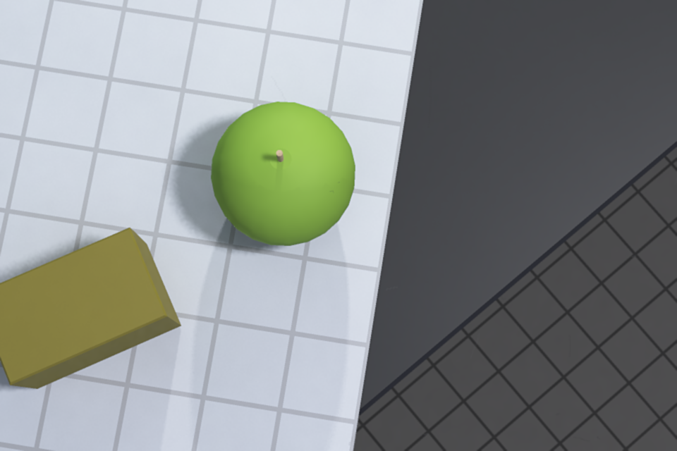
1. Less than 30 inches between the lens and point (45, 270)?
yes
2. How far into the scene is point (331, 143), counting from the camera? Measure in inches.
18.9 inches
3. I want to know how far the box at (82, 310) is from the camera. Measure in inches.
18.5 inches
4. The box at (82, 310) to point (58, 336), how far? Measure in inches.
0.5 inches
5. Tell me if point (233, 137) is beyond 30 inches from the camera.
no
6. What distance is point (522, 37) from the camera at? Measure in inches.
21.2 inches
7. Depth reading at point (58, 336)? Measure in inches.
18.5 inches
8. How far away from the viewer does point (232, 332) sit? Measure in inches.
20.3 inches
